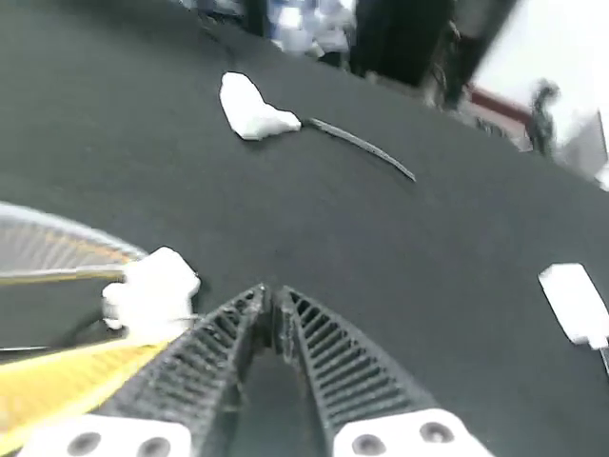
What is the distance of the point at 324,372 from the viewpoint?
9.2 centimetres

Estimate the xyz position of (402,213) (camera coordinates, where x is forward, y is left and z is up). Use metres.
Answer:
(0.354, -0.085, 0.008)

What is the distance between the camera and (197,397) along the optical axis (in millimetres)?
84

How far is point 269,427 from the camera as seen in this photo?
0.24 m

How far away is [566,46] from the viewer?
1.39m

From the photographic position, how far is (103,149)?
0.34 m

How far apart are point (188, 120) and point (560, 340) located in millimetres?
338

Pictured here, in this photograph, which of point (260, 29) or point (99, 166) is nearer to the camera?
point (99, 166)

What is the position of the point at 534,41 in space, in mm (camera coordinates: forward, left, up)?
(1457, -790, 610)

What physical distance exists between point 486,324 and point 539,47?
148.4 centimetres

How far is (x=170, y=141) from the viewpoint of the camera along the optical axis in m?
0.36

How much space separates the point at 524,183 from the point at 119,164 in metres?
0.35

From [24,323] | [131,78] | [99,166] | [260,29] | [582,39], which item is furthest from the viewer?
[582,39]

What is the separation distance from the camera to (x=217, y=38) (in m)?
0.45

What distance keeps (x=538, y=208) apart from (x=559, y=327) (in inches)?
4.45

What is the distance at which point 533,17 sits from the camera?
1424 millimetres

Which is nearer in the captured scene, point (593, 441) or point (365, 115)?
point (593, 441)

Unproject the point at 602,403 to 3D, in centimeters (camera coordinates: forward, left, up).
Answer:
(29.2, -20.6, -12.2)

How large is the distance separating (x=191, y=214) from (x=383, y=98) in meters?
0.24

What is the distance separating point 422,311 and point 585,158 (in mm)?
955

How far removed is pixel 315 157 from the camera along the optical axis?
374mm

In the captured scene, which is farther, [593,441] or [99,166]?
[99,166]

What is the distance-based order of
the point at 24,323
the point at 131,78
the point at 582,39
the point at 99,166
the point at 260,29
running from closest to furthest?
the point at 24,323, the point at 99,166, the point at 131,78, the point at 260,29, the point at 582,39
